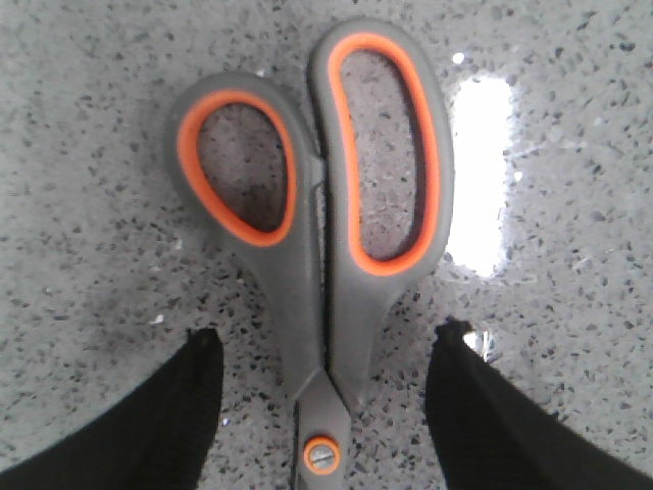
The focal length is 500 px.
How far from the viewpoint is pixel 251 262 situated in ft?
0.470

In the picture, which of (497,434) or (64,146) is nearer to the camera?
(497,434)

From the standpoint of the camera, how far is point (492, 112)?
14.4cm

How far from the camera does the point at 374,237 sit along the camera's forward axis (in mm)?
151

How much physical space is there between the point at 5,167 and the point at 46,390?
0.232ft

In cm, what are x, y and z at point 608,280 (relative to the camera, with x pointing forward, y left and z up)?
(14.7, -8.1, -1.6)

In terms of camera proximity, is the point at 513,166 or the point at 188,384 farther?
the point at 513,166

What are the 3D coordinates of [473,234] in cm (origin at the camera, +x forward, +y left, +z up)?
(14.8, -4.3, -0.3)

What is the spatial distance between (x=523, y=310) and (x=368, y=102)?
7.6 centimetres

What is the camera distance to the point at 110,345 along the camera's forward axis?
158 mm

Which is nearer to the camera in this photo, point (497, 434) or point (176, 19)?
point (497, 434)

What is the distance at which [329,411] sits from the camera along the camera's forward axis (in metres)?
0.147

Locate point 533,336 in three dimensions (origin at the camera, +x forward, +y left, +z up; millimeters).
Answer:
(150, -61, -33)

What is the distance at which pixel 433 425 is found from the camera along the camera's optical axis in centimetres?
11.1

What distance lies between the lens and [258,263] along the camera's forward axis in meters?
0.143

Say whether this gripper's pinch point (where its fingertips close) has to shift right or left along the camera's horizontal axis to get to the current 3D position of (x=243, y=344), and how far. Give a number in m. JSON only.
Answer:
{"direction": "left", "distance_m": 0.026}

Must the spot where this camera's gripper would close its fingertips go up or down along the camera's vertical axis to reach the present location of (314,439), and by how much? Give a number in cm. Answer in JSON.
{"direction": "down", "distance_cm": 2.9}

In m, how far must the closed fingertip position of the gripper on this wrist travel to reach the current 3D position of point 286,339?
0.030

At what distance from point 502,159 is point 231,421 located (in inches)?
4.51

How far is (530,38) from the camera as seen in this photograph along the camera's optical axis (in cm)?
14.1

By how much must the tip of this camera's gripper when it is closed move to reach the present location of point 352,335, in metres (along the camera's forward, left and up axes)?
(0.026, -0.008, 0.002)

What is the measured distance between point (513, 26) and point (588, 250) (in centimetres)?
6.7

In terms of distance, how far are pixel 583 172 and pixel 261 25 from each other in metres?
0.101

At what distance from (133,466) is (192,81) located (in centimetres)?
11.2

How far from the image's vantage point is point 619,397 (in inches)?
5.91
